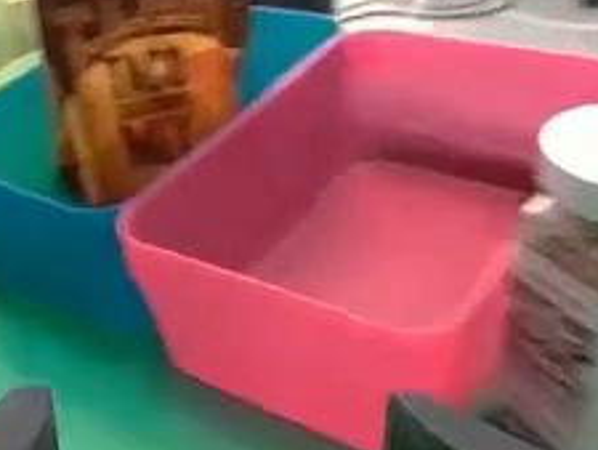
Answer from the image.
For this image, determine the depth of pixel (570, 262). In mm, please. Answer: Approximately 251 millimeters
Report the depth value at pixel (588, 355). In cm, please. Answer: Approximately 25.8 centimeters
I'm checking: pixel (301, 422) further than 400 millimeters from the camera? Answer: No
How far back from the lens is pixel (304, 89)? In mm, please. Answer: Approximately 391 millimeters
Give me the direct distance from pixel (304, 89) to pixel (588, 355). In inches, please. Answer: Approximately 7.2 inches
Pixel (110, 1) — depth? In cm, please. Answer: Approximately 35.1 centimeters
